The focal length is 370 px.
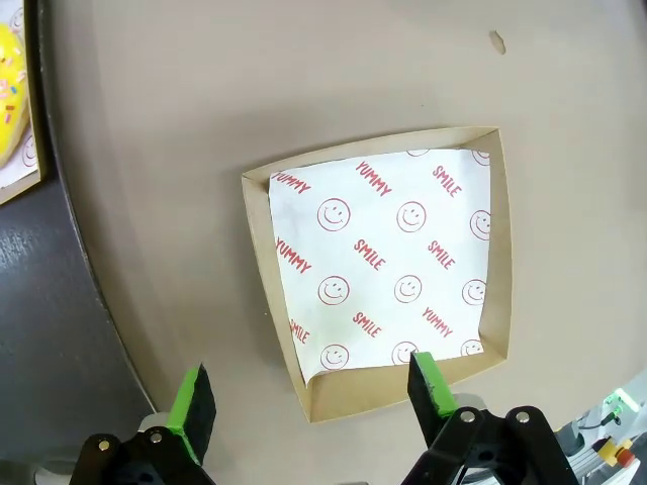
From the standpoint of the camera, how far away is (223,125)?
7.05 inches

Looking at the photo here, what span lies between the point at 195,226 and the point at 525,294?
226 mm

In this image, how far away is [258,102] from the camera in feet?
0.59

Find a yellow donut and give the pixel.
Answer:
(9,91)

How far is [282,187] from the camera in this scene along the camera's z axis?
0.625 feet

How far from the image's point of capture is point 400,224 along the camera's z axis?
0.671 feet

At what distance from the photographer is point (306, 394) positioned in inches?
8.06

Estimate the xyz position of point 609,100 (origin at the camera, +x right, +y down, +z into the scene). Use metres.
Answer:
(0.232, -0.119, 0.207)

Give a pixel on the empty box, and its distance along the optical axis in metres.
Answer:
[379,268], 0.210 metres

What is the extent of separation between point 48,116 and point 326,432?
0.26 meters

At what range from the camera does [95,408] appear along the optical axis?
8.18 inches

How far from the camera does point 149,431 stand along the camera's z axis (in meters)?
0.09

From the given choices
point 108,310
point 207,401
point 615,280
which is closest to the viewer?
point 207,401

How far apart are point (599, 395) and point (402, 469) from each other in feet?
0.80

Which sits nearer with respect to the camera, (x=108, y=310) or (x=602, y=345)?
(x=108, y=310)

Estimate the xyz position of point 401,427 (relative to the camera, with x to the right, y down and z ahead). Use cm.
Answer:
(6.4, 13.5, 25.0)

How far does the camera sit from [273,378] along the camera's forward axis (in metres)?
0.22

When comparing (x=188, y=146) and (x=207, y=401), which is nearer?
(x=207, y=401)

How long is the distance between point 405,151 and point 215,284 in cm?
12.8
